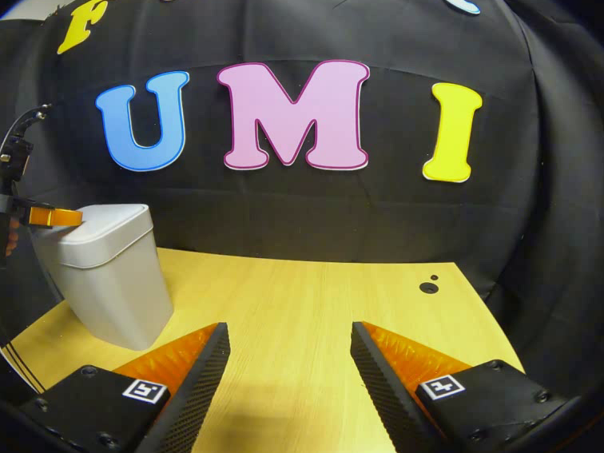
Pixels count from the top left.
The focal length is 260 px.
camera range to pixel (145, 221) (centimetres): 41
range to pixel (220, 164) (centimetres): 56
distance from camera to pixel (270, 335) (centimetres): 45
dist pixel (145, 221) to pixel (270, 335) (centimetres): 34
depth of pixel (363, 68) (centimetres): 42
pixel (205, 200) depth from viewpoint (centimetres): 62
range pixel (363, 68) to pixel (252, 83) (centimetres): 23
